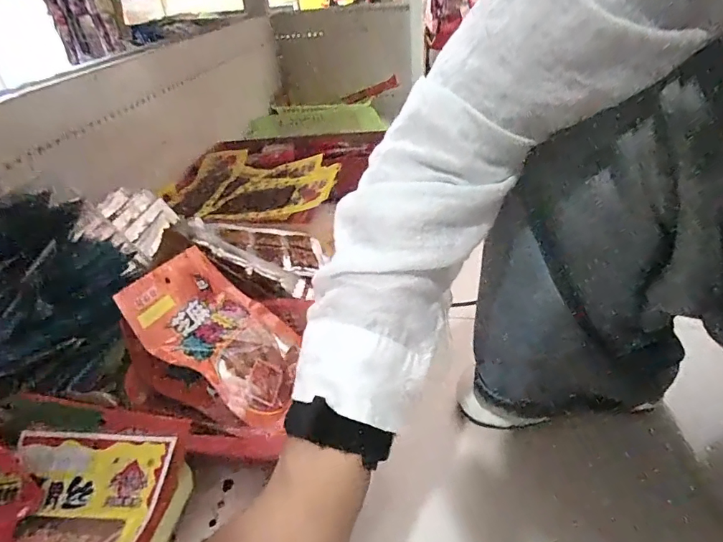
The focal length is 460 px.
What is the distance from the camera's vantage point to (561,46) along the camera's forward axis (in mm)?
220

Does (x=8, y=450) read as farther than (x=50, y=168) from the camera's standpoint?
No

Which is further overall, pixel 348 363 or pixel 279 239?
pixel 279 239

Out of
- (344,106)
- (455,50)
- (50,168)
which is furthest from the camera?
(344,106)

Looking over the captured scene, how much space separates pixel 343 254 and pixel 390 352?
6.5cm

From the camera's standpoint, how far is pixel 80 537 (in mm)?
278

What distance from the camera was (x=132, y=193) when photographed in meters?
0.556

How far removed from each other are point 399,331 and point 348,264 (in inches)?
1.94

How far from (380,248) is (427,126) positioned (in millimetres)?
76

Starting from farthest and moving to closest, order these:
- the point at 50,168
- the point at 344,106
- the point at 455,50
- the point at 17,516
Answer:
the point at 344,106 → the point at 50,168 → the point at 17,516 → the point at 455,50

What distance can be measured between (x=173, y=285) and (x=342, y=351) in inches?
7.89

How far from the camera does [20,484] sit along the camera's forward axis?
300mm

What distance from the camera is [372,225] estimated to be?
270 mm

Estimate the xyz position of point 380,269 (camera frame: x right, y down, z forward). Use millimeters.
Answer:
(11, -1, 264)

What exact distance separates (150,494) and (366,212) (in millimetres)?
227

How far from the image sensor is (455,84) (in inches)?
9.98

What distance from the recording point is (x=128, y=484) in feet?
0.983

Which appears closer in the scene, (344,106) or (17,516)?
(17,516)

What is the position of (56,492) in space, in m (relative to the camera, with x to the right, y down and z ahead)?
(-0.199, 0.144, 0.299)

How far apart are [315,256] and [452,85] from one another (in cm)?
33.8

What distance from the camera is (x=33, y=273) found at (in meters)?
0.374

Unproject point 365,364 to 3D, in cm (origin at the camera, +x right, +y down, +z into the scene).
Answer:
(0.2, 5.2, 25.4)

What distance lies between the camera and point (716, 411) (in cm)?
45.8
